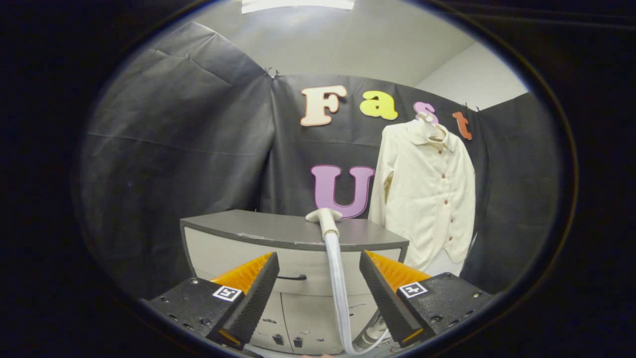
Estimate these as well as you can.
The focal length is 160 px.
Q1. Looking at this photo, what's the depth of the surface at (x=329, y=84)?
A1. about 0.861 m

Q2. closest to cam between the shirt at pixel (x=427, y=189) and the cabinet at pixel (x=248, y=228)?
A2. the cabinet

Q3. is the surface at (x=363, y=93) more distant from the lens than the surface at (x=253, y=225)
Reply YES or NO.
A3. YES

